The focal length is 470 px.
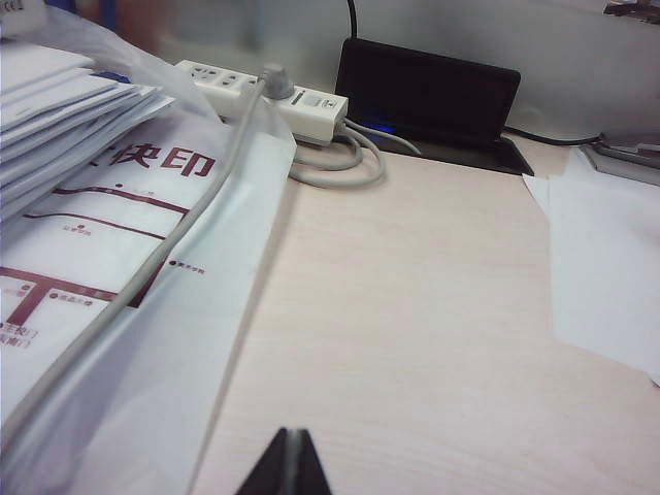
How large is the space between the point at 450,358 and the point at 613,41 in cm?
53.0

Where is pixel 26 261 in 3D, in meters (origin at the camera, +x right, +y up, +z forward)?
(-0.167, -0.007, 0.251)

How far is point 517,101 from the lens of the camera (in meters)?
0.650

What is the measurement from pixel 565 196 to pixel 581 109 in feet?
0.684

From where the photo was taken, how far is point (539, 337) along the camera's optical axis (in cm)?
32.6

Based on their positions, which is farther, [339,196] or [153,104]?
[339,196]

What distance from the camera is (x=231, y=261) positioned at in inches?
11.84

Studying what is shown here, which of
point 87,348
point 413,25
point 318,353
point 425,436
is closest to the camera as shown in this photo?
point 87,348

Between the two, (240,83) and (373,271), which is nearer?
(373,271)

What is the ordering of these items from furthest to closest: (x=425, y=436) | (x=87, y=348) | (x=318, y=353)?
1. (x=318, y=353)
2. (x=425, y=436)
3. (x=87, y=348)

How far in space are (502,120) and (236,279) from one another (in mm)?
460

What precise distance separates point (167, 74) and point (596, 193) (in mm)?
482

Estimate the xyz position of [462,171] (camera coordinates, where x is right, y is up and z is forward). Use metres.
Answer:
(0.138, 0.086, 0.522)

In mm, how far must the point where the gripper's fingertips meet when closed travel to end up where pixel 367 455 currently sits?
155

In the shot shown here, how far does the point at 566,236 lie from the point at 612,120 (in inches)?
12.50

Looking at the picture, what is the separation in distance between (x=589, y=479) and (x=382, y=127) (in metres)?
0.451

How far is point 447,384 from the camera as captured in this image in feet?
0.912

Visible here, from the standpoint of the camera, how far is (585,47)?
0.605 m

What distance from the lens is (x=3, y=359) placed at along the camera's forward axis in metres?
0.206

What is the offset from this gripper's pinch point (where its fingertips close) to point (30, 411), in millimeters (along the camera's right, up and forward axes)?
(-117, -29, 98)

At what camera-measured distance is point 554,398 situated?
0.933 feet

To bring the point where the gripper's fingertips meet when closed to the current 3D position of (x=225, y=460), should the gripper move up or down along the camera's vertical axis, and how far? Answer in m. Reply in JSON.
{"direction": "down", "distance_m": 0.061}

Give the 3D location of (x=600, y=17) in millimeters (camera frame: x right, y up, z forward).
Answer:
(325, 288, 582)

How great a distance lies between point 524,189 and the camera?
51.5 cm

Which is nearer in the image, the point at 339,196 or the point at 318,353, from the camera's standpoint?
the point at 318,353

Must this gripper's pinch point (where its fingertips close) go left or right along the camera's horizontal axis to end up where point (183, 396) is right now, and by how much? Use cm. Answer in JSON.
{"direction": "left", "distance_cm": 6.7}

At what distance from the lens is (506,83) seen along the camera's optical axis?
0.586 m
